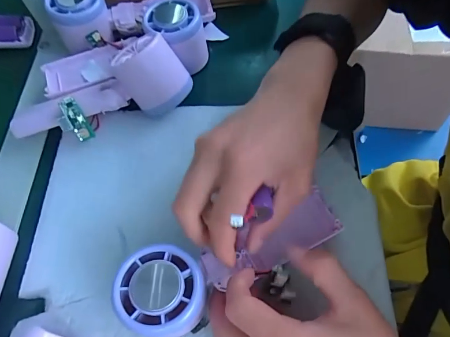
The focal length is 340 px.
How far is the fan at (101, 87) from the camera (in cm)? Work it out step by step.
Endpoints: (9, 129), (189, 73)
Actual size ~ 17.5 cm
Size in the image = sqrt((189 - 9)**2 + (129 - 73)**2) = 189 px
Distance from the camera = focal length * actual size / size in the image = 340 * 17.5 / 189 = 31.5 cm
